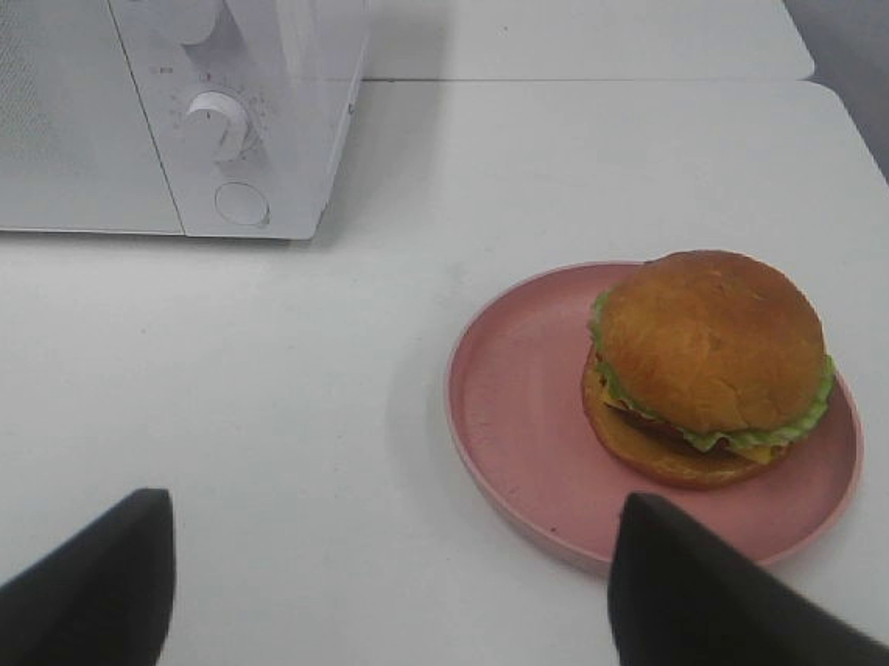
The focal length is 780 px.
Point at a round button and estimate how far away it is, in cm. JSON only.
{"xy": [243, 203], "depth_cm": 50.8}
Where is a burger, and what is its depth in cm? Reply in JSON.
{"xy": [706, 377], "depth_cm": 33.4}
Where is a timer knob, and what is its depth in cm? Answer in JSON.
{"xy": [215, 123], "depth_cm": 44.7}
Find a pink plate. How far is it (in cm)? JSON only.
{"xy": [533, 455], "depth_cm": 41.3}
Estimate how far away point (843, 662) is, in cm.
7.5
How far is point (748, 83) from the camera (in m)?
0.66
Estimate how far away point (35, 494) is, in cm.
41.5
